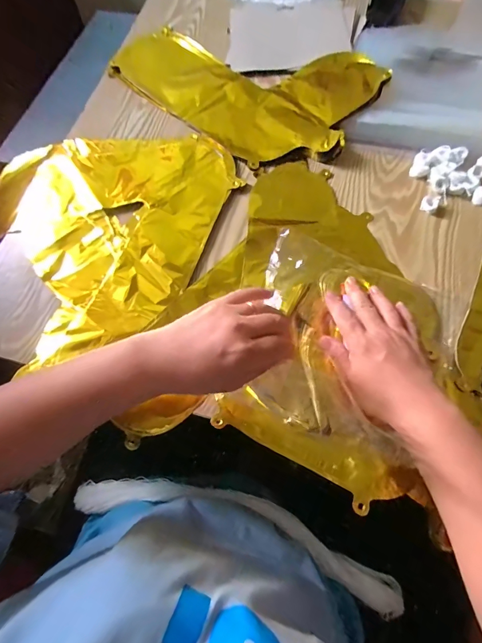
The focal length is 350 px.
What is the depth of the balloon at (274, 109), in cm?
54.4
